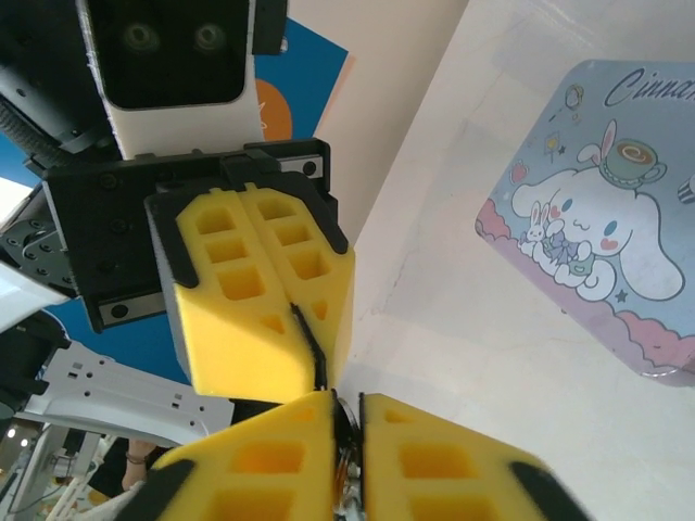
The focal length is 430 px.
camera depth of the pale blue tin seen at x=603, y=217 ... 21.5 centimeters
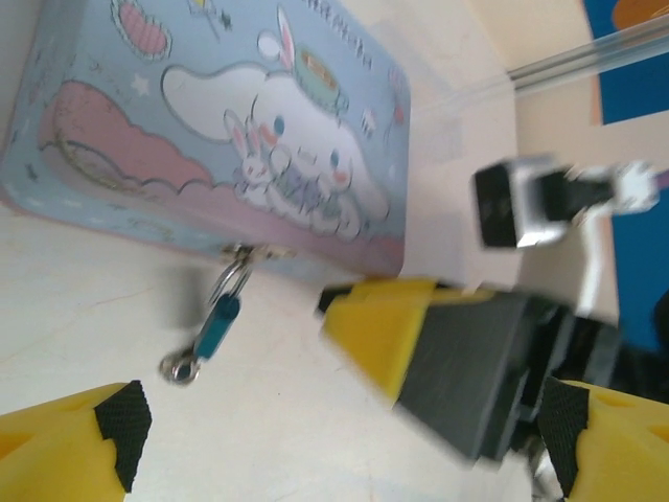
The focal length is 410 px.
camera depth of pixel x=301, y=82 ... 17.7 centimeters
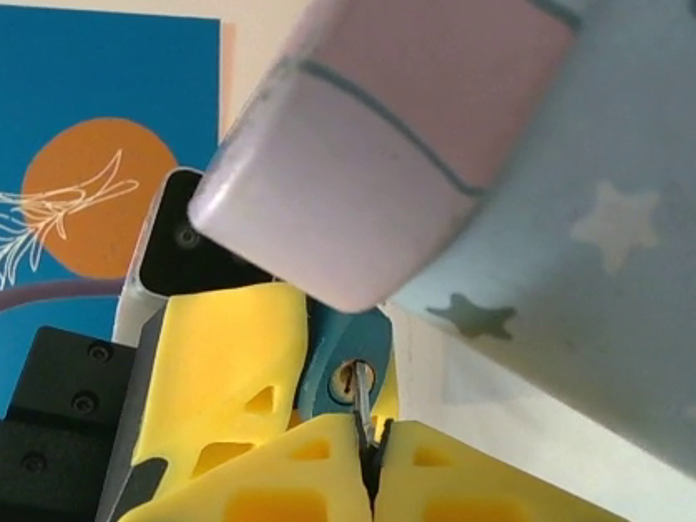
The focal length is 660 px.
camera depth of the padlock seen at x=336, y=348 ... 11.0 centimeters
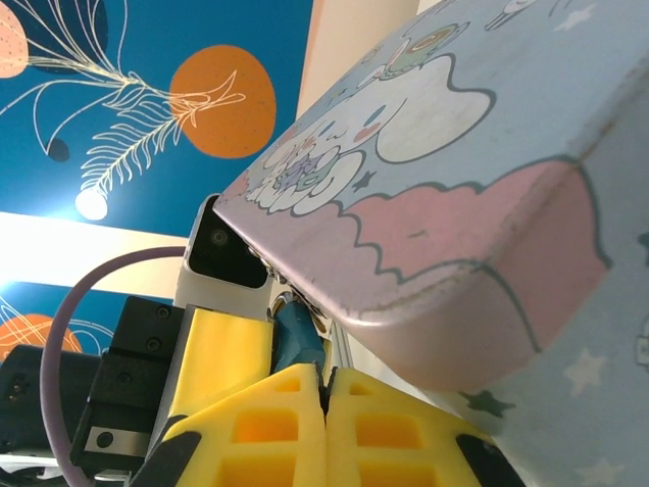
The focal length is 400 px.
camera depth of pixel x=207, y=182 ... 64.1 centimeters
